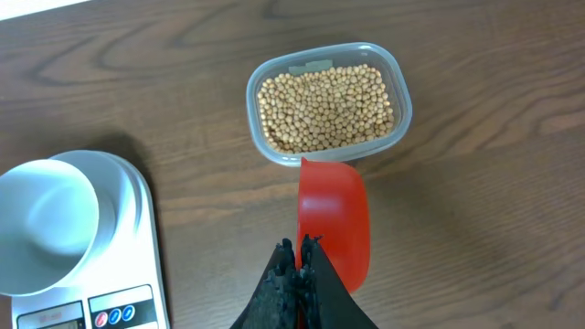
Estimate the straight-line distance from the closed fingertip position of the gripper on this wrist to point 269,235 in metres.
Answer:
0.24

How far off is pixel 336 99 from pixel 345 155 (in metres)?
0.07

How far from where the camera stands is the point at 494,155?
1.134 feet

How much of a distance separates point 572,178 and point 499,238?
0.11 m

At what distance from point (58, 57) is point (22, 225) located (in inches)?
9.38

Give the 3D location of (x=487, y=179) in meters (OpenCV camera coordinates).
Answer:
(0.228, 0.019, 0.339)

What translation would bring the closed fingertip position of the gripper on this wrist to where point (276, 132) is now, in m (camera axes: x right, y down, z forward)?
(-0.013, -0.066, 0.212)

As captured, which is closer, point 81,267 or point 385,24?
point 81,267

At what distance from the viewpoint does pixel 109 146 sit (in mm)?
368

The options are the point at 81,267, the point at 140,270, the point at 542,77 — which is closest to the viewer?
the point at 81,267

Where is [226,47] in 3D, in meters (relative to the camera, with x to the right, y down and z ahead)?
(-0.085, -0.154, 0.397)

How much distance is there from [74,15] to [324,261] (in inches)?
20.59

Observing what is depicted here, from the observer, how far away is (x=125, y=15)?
418 millimetres

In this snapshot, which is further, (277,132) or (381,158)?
(381,158)

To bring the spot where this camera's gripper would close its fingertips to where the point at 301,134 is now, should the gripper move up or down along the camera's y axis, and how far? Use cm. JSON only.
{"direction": "up", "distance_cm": 6.4}

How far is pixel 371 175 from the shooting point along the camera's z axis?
34.6 centimetres

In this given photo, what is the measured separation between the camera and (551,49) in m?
0.38

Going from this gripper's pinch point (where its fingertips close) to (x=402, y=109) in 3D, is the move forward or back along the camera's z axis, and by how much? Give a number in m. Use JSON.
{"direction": "forward", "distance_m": 0.201}

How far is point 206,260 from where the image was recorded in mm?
330

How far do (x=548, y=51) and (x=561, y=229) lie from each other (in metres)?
0.22

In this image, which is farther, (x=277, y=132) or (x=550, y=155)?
(x=550, y=155)

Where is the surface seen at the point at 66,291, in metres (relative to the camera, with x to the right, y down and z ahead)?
(-0.232, 0.133, 0.305)

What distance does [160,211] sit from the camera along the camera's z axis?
0.34m

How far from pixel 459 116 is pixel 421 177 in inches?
3.65

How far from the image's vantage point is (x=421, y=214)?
1.092 ft

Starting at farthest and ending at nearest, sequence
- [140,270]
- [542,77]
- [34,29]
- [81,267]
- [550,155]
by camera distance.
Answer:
[34,29]
[542,77]
[550,155]
[140,270]
[81,267]

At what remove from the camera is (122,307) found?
30.3 centimetres
